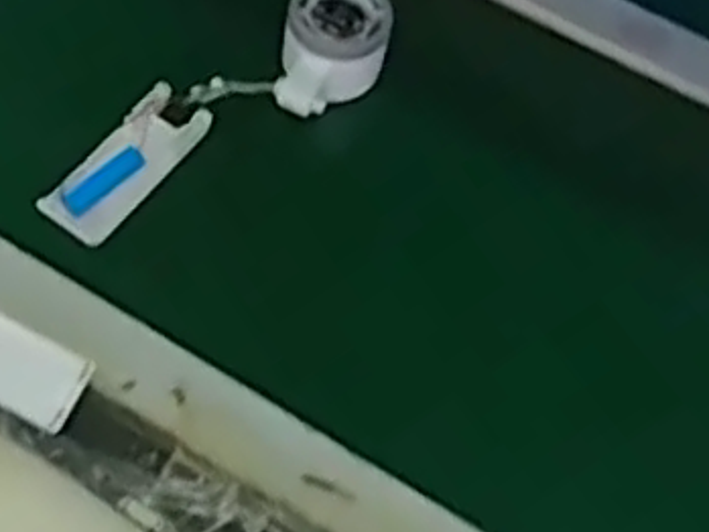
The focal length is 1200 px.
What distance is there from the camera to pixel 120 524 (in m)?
0.556

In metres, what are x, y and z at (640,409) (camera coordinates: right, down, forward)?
(0.191, 0.095, 0.835)

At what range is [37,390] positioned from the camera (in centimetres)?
57.6

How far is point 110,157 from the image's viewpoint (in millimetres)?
643

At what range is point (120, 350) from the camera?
1.979ft

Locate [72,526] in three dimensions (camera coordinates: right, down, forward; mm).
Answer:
(-130, 119, 549)

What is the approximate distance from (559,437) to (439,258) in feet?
0.502

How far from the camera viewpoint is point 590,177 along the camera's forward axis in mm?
883

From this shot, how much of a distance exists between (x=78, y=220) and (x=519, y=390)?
1.202 feet

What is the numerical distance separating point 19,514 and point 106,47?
37.7 cm

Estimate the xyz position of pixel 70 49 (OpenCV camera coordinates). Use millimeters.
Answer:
(-196, -149, 807)

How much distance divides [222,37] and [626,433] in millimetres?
385

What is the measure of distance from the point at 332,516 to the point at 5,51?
40.5cm

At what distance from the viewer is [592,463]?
829mm

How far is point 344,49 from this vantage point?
2.180ft

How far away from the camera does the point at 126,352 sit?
1.981ft

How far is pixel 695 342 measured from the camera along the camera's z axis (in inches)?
32.99

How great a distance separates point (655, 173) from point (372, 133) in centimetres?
20.5
